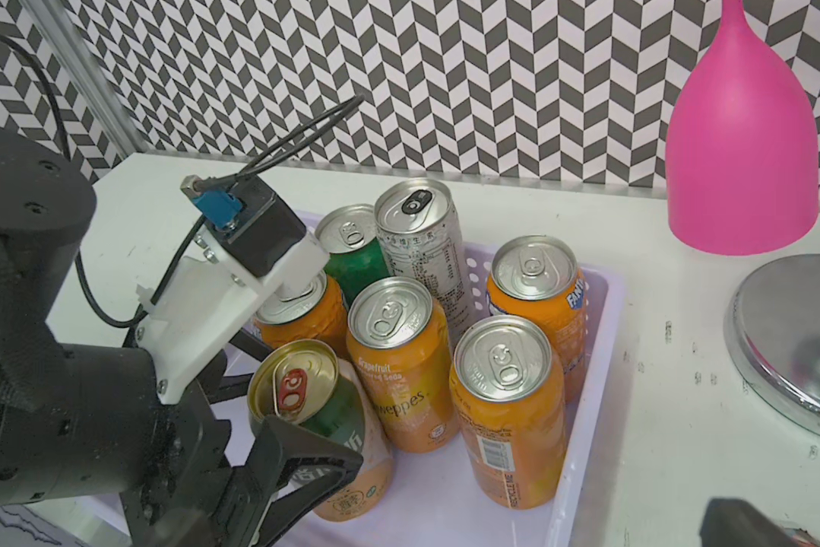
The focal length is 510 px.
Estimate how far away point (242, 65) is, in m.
0.63
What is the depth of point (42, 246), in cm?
15.2
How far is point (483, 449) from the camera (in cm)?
28.6
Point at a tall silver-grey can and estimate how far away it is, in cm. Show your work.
Position in the image: (419, 236)
Edge pixels: (391, 269), (465, 251)
Apparent span = sqrt((465 - 391)**2 + (269 - 251)**2) = 76 px
Real span ~ 5.4 cm
Depth = focal length * real span / apparent span = 510 * 5.4 / 76 = 36.2 cm
